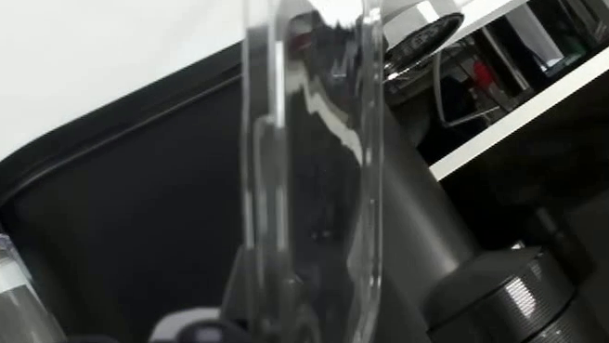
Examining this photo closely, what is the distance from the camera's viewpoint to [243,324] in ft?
0.411

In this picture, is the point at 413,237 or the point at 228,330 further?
the point at 413,237

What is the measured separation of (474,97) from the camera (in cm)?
216.2

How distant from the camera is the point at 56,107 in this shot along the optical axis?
35.6cm

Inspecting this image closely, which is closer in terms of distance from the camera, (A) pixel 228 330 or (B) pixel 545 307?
(A) pixel 228 330

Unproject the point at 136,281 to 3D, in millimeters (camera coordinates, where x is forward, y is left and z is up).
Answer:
(396, 97, -64)

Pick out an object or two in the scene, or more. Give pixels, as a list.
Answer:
- raised transparent lid (316,138)

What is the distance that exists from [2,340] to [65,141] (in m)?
0.116

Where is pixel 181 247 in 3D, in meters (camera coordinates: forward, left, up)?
(0.403, 0.072, -0.045)

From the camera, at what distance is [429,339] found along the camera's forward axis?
39.3 cm

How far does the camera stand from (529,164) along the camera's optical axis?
25.70 inches

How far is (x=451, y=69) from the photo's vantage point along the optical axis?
87.53 inches

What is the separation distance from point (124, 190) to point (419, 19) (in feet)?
0.769

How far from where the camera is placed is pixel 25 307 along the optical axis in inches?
15.46

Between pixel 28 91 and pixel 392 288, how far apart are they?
0.732ft

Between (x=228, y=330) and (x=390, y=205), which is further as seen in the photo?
(x=390, y=205)

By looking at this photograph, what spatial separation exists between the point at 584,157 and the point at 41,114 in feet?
1.606

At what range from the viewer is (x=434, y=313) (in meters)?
0.395
